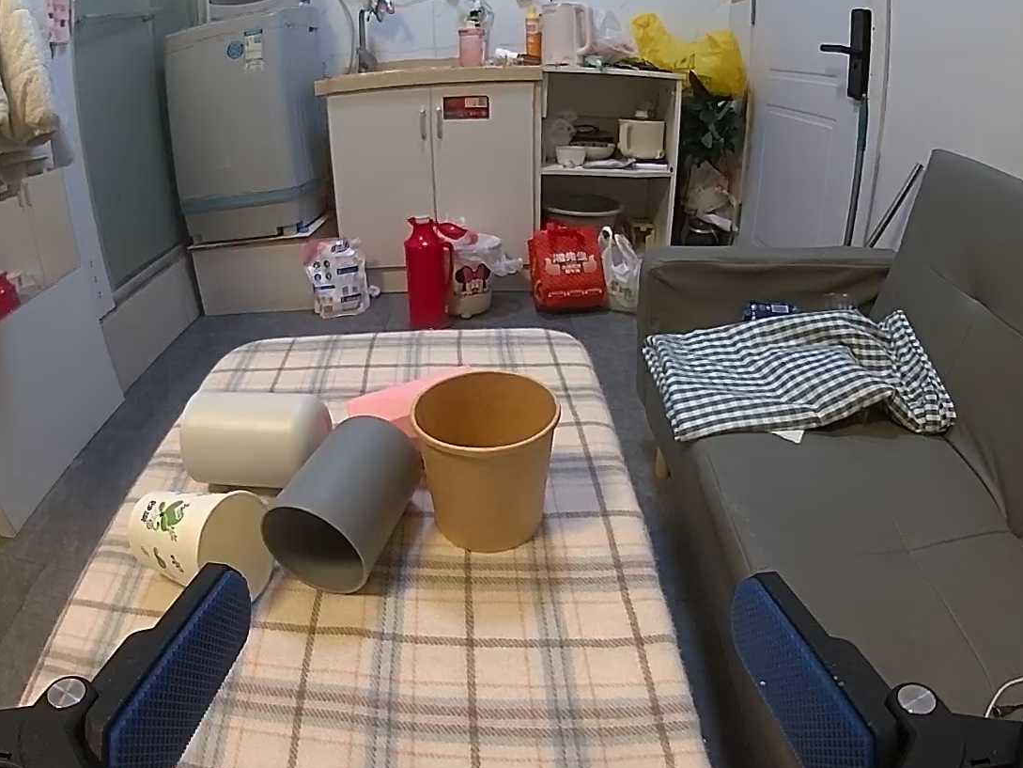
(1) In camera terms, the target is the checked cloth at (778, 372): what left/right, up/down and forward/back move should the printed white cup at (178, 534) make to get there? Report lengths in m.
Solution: right by 0.65 meters, up by 0.13 meters, forward by 0.58 meters
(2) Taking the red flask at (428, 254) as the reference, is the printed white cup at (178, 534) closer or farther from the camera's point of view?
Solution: closer
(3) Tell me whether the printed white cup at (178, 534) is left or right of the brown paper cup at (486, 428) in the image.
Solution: left
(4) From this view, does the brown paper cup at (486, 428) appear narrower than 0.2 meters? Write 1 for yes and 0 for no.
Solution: 1
